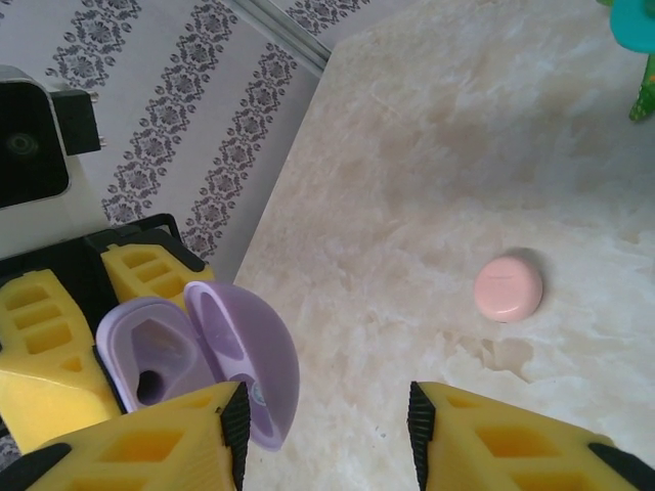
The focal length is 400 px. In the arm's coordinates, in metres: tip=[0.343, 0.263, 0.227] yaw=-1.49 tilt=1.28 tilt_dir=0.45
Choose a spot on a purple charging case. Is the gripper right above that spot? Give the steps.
Purple charging case: pixel (162, 353)
Going straight down, the gripper lands at: (651, 482)
Error right in the picture ≈ -0.026 m
Error up in the picture ≈ 0.011 m
Picture right, in the arm's axes = (cos(yaw), sin(yaw)) = (cos(-1.49), sin(-1.49)) = (0.081, -0.997)
Picture up, in the arm's axes = (-sin(yaw), cos(yaw)) = (0.997, 0.081)
Move = error right * picture right + error up * picture up = -0.026 * (0.081, -0.997) + 0.011 * (0.997, 0.081) = (0.009, 0.027) m
Goal = tip + move = (0.343, 0.263) + (0.009, 0.027) = (0.352, 0.290) m
Distance to move = sqrt(0.009^2 + 0.027^2) = 0.028 m
Lined up (within 0.02 m)? 0.028 >= 0.02, so no
